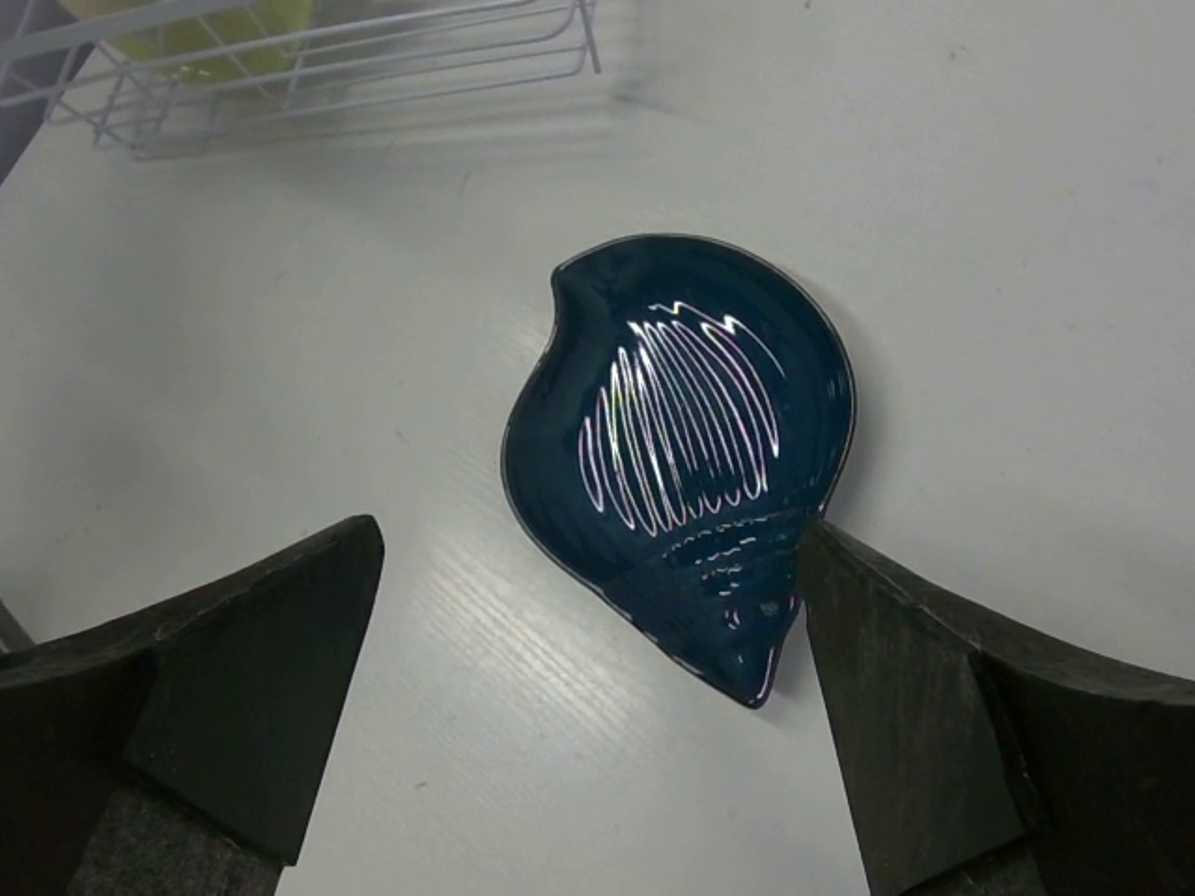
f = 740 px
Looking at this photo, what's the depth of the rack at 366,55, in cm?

around 46.5cm

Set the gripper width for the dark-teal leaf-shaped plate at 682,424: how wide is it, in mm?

around 145mm

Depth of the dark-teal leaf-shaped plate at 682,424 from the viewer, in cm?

around 32.2cm

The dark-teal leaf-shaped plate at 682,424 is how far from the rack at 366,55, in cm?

around 33.7cm

